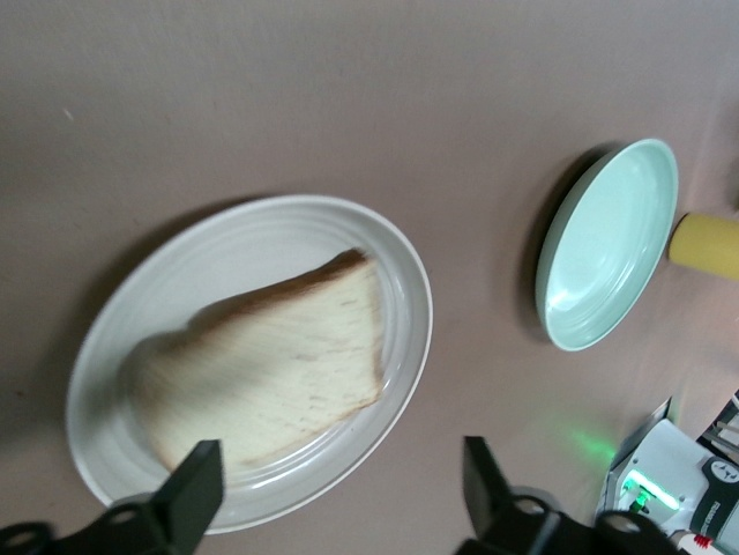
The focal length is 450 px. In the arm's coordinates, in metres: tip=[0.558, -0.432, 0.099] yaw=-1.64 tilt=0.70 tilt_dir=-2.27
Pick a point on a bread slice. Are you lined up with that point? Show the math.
Bread slice: at (275, 363)
Spot straight below the gripper: (259, 346)
Offset right in the picture ≈ 0.007 m
Offset up in the picture ≈ -0.014 m
Picture right, in the arm's axes = (cos(yaw), sin(yaw)) = (cos(-1.64), sin(-1.64)) = (-0.069, -0.998)
Picture up, in the arm's axes = (-sin(yaw), cos(yaw)) = (0.998, -0.069)
Move = offset right * picture right + offset up * picture up = 0.007 * (-0.069, -0.998) + (-0.014) * (0.998, -0.069) = (-0.014, -0.006) m
Goal = tip + move = (0.558, -0.432) + (-0.014, -0.006) = (0.544, -0.438) m
Length of the move = sqrt((-0.014)^2 + (-0.006)^2) = 0.015 m
Lined up (within 0.02 m)? 0.015 < 0.02, so yes
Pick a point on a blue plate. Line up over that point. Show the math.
Blue plate: at (609, 231)
Spot straight below the gripper: (259, 346)
Offset right in the picture ≈ 0.358 m
Offset up in the picture ≈ -0.028 m (measured parallel to the ground, though from here the point appears above the landing spot)
Picture right, in the arm's axes = (cos(yaw), sin(yaw)) = (cos(-1.64), sin(-1.64)) = (-0.069, -0.998)
Picture up, in the arm's axes = (-sin(yaw), cos(yaw)) = (0.998, -0.069)
Move = offset right * picture right + offset up * picture up = 0.358 * (-0.069, -0.998) + (-0.028) * (0.998, -0.069) = (-0.053, -0.355) m
Goal = tip + move = (0.558, -0.432) + (-0.053, -0.355) = (0.505, -0.787) m
Length of the move = sqrt((-0.053)^2 + (-0.355)^2) = 0.359 m
Lined up to begin with (within 0.02 m)? 0.359 >= 0.02, so no
